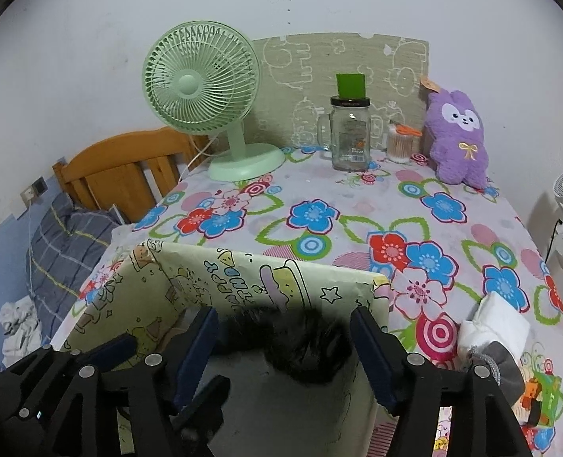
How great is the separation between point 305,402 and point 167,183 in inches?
29.39

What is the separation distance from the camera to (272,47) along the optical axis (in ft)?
1.459

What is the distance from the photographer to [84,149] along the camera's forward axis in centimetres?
73.0

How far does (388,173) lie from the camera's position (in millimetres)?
430

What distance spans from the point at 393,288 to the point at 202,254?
0.627 ft

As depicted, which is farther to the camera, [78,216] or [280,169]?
[78,216]

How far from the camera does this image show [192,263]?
0.576 ft

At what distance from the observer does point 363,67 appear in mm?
429

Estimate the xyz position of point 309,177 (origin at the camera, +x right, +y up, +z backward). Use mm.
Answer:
(52, 96, -446)

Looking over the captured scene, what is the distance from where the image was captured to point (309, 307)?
15.8cm

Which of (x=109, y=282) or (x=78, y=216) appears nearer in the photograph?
(x=109, y=282)

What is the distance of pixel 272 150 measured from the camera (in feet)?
1.717

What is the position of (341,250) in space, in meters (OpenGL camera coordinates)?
(0.072, -0.026, -0.288)

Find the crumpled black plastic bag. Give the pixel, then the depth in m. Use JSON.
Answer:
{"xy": [305, 349], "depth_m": 0.170}

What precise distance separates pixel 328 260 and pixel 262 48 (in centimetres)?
49.5

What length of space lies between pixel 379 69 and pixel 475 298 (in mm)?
480

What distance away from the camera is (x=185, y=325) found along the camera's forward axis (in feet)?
0.706

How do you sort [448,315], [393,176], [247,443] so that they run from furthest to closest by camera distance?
[393,176] > [448,315] > [247,443]
